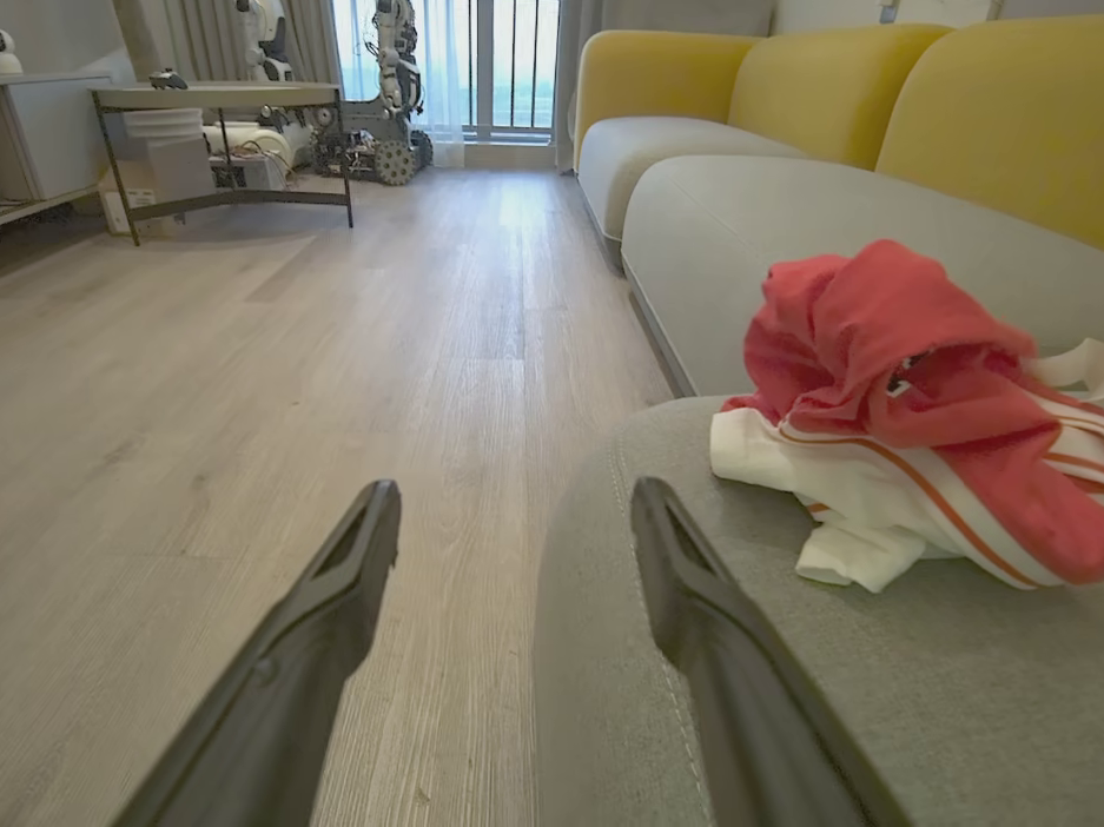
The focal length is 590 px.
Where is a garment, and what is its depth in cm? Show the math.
Pixel: (943, 460)
Edge pixels: (895, 576), (992, 318)
Size in pixels = √((992 − 895)² + (576 − 318)²) = 276 px
True size ≈ 10.0 cm
Depth = focal length × true size / size in pixels = 590 × 10.0 / 276 = 21.4 cm
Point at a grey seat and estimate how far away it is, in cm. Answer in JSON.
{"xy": [1048, 707], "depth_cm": 18.6}
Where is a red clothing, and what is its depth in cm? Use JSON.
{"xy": [885, 363], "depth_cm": 19.4}
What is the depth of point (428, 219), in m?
2.327
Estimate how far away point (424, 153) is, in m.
3.276
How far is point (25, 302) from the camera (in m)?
1.512
